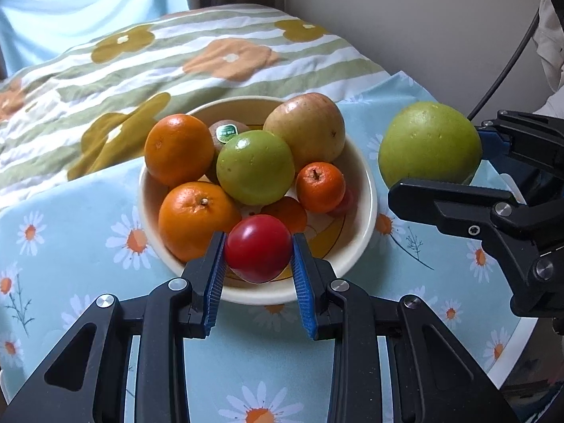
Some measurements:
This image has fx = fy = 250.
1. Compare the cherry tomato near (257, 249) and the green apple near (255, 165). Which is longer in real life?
The green apple.
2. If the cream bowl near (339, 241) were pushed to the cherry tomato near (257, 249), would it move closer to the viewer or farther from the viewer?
Closer.
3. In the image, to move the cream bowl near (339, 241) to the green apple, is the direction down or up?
Up.
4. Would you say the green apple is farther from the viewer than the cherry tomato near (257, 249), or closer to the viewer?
Farther.
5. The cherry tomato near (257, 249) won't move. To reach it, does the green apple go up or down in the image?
Down.
